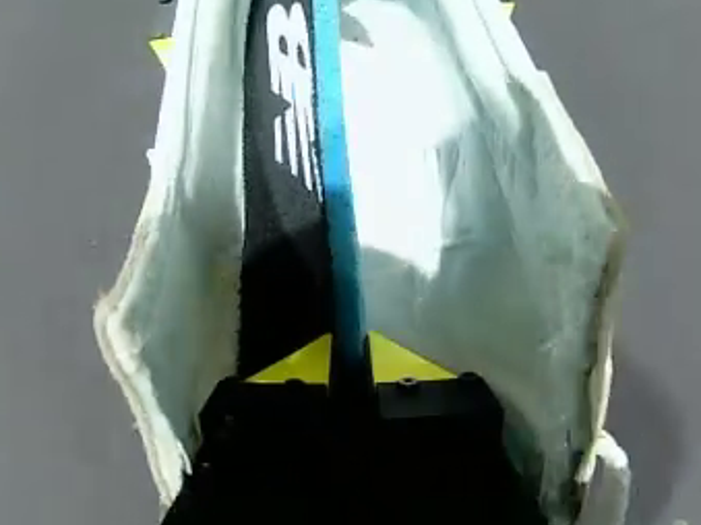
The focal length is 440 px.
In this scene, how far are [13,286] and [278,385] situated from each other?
16.7cm

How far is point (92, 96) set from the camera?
0.179 meters

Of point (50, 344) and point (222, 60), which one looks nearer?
point (222, 60)

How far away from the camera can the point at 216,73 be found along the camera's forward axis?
0.296 ft

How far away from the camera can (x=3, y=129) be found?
0.598ft

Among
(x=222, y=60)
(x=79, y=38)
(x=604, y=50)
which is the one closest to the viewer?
(x=222, y=60)

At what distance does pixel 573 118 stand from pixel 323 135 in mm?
119

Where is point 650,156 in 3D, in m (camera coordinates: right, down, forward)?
(0.134, -0.041, 0.158)

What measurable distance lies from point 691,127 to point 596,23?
0.070 m

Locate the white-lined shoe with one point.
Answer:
(507,178)

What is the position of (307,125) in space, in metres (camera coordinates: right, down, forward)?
(-0.011, -0.036, 0.110)

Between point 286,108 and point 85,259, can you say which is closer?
point 286,108

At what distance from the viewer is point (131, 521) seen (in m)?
0.156

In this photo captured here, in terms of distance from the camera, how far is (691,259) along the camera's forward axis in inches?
5.99

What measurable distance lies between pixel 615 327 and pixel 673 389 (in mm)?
46

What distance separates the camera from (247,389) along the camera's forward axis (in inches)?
3.78

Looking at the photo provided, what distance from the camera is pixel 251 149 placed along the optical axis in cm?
11.2

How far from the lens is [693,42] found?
6.34 inches
